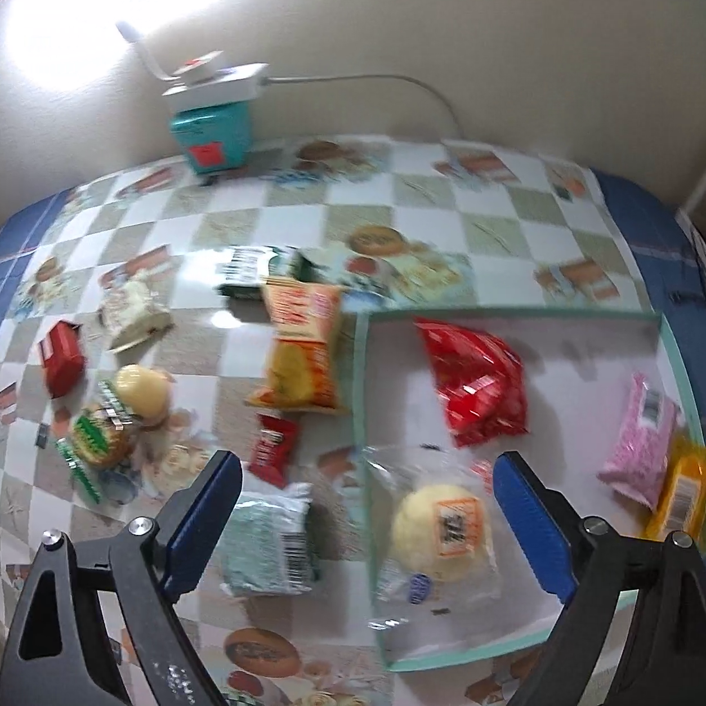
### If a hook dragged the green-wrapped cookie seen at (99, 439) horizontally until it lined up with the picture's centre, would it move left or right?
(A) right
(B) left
A

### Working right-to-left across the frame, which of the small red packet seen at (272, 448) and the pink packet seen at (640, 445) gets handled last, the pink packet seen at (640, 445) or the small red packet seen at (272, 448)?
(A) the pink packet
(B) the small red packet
B

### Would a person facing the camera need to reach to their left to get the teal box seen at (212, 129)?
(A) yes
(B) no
B

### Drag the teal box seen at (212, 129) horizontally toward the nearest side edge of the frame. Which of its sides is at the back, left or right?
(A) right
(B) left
A

